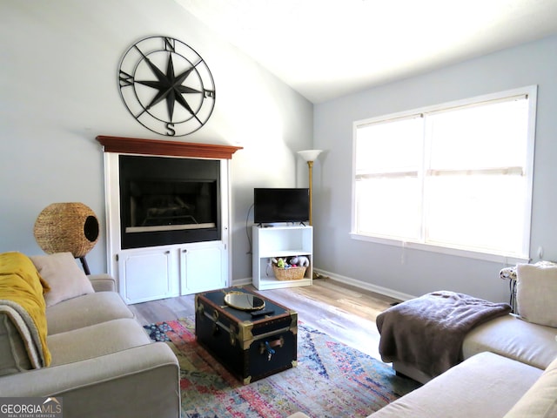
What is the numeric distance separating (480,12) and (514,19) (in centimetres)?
27

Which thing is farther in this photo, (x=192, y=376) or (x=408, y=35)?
(x=408, y=35)

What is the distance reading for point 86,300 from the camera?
243 cm

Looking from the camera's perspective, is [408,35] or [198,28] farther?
[198,28]

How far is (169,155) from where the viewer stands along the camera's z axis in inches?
151

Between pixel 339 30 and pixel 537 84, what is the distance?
1820 millimetres

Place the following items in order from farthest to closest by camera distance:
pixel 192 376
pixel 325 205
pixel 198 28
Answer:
1. pixel 325 205
2. pixel 198 28
3. pixel 192 376

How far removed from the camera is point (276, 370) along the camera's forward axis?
2344mm

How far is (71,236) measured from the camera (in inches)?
117

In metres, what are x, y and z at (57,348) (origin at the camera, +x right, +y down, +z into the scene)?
(-1.12, 0.71, 1.70)

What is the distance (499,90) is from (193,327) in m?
3.54

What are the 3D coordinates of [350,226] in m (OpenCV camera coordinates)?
(0.96, 0.24, 4.51)

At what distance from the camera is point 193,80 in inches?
159

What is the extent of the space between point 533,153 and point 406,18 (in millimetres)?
1601

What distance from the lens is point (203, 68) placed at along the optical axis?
4.09m

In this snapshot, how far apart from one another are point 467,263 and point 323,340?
1653 millimetres

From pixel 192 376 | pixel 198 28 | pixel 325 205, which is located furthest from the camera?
pixel 325 205

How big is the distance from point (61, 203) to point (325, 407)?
9.12ft

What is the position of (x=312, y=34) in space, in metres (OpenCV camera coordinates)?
(0.36, -1.85, 3.55)

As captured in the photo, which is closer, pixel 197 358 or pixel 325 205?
pixel 197 358

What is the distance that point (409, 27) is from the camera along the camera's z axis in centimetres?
304

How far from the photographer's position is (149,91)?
3770mm

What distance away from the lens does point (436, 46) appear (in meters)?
3.18
